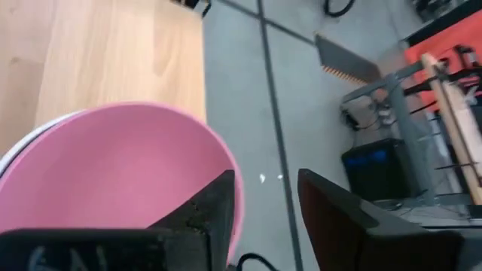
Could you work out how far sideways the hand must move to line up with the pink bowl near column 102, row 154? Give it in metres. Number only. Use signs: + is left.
0.135
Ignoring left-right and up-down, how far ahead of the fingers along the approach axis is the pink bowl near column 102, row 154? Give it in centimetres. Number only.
9.8
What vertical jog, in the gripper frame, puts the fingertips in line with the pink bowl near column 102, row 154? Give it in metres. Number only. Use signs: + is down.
0.034
